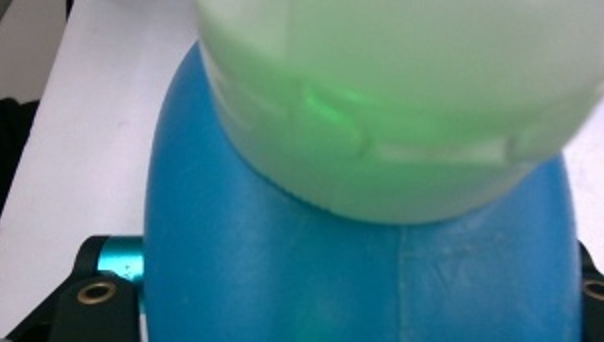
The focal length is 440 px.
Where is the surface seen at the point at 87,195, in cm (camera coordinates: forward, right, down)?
(25.4, -13.0, 1.4)

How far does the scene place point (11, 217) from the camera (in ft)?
0.795

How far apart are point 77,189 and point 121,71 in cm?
9.8

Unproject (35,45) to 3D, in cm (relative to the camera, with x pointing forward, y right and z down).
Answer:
(117.9, -75.1, -35.5)

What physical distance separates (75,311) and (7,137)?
1.261 ft

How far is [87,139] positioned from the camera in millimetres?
275

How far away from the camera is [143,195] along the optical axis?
0.258 metres

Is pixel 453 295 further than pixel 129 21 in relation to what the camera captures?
No

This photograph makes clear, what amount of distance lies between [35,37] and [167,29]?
1121 mm

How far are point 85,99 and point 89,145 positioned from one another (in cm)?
4.0

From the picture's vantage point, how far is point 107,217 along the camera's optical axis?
0.248 meters

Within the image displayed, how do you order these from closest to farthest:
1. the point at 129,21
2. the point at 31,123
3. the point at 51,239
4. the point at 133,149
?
the point at 51,239 → the point at 133,149 → the point at 129,21 → the point at 31,123

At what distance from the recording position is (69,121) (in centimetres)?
28.1

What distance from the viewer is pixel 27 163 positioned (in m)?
0.262

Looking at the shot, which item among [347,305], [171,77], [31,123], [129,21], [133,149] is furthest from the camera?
[31,123]

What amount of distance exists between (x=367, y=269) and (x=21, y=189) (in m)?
0.264

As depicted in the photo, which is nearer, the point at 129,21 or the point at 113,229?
the point at 113,229

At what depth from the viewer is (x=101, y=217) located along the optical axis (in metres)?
0.248

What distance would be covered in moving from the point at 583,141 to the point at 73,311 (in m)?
0.329

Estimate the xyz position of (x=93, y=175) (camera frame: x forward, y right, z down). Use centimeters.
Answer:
(26.1, -13.0, 0.2)

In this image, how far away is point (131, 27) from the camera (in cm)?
33.1

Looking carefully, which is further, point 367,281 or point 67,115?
point 67,115

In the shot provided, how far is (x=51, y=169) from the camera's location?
0.857 feet
